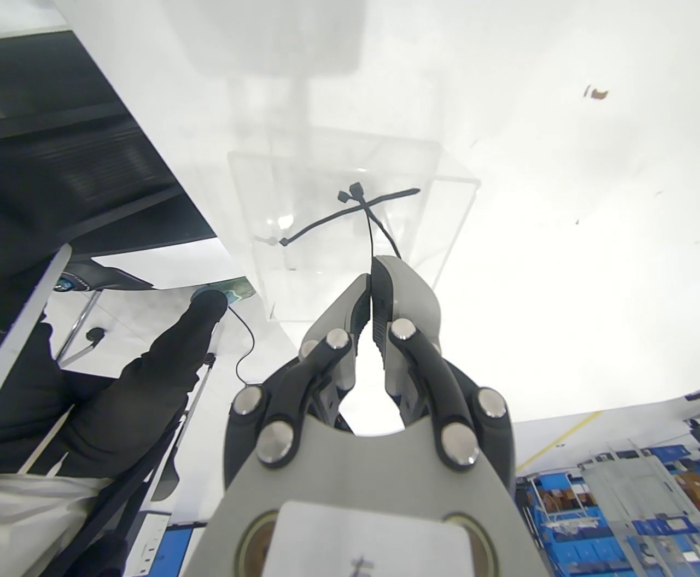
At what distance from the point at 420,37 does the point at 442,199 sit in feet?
0.240

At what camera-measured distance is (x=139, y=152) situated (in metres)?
0.423

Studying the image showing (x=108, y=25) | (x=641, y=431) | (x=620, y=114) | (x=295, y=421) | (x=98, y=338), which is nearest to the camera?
(x=295, y=421)

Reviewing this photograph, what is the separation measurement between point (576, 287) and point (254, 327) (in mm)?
1323

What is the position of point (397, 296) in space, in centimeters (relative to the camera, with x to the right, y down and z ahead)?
(1.0, 1.0, 9.1)

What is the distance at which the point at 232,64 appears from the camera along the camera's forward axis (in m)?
0.098

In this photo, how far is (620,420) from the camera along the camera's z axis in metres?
2.703

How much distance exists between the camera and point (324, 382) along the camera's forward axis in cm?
7.5

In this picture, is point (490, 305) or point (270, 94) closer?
point (270, 94)

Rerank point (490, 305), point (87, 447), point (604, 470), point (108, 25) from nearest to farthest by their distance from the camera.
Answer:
point (108, 25)
point (490, 305)
point (87, 447)
point (604, 470)

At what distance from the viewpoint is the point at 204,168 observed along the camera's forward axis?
0.121 meters

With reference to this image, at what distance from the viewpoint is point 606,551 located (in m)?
3.321

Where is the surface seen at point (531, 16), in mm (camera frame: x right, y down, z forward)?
(64, -100, 96)

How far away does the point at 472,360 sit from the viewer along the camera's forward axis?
0.283 metres

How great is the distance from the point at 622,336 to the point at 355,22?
373 mm

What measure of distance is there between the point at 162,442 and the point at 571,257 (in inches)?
41.25

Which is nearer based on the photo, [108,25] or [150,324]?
[108,25]

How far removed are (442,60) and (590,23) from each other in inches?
2.40

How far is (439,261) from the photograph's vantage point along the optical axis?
17.7 cm

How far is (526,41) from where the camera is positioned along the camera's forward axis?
0.332ft

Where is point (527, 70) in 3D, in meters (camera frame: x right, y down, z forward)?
(0.069, -0.088, 0.108)

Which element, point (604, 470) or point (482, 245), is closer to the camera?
point (482, 245)

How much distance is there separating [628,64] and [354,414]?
1.413 ft
